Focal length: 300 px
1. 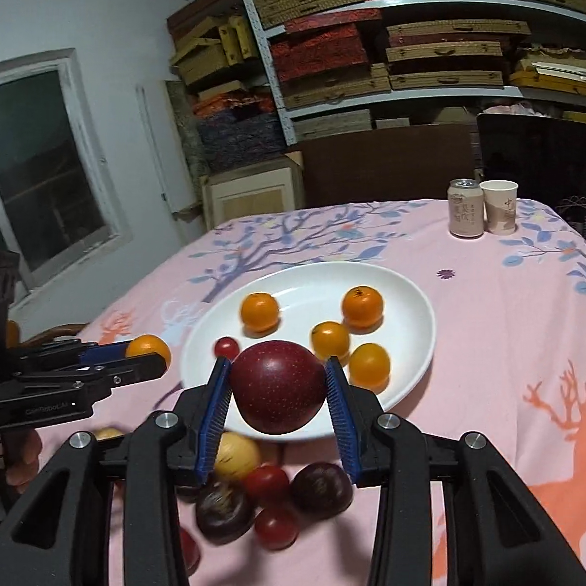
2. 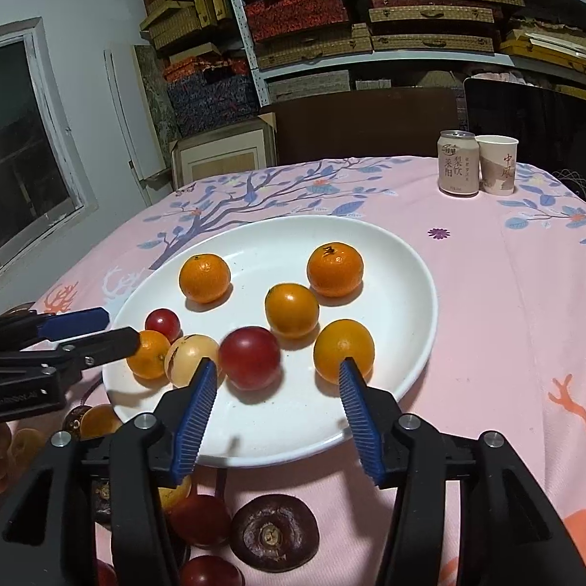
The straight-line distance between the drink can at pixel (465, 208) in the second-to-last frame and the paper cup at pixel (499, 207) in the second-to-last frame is 66 mm.
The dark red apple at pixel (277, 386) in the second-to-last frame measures 37 mm across.
